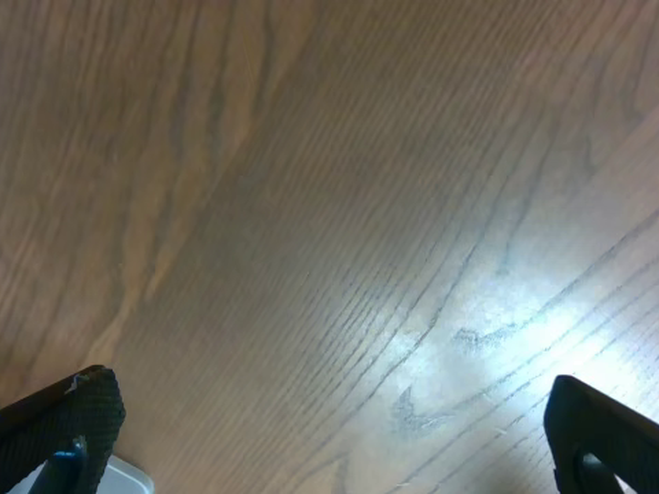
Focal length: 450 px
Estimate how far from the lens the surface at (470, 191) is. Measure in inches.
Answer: 10.4 inches
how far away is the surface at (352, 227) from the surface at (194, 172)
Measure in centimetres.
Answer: 10.1 centimetres
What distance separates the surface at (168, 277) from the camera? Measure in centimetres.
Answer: 29.1 centimetres
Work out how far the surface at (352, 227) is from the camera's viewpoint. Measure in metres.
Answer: 0.274 metres
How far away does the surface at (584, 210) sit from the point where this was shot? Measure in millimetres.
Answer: 265 millimetres
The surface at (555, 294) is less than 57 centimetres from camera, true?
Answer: Yep
